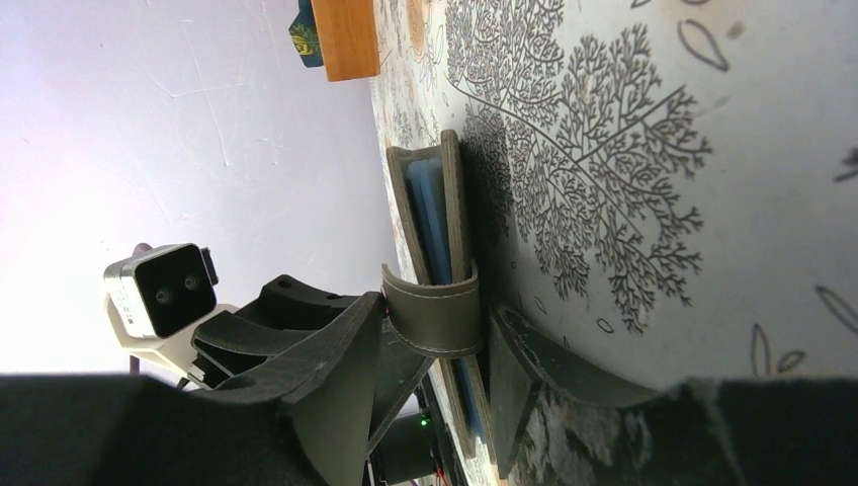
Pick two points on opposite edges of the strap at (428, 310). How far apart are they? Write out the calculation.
Real size ≈ 2.8 cm
Edges: (389, 312), (478, 309)
Apparent size = √((478 - 389)² + (312 - 309)²) = 89 px
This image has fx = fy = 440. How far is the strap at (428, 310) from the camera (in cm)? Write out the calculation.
Distance from the camera = focal length · real size / apparent size = 440 · 2.8 / 89 = 13.8 cm
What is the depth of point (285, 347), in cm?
20.2
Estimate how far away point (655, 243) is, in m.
0.067
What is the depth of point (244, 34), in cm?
55.6
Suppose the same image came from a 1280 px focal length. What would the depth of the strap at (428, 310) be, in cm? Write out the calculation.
Distance from the camera = focal length · real size / apparent size = 1280 · 2.8 / 89 = 40.3 cm
